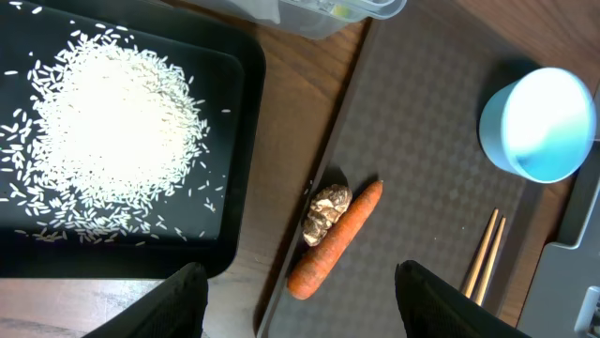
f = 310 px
| the black tray seen at x=207, y=47 lateral position vs fingertips (cm) | 7.6 left |
| the chopstick seen at x=473, y=273 L/R of the fingertips | right |
| the orange carrot-like stick seen at x=311, y=271 offset from the gripper tips along pointing direction (cm) | 13.0 |
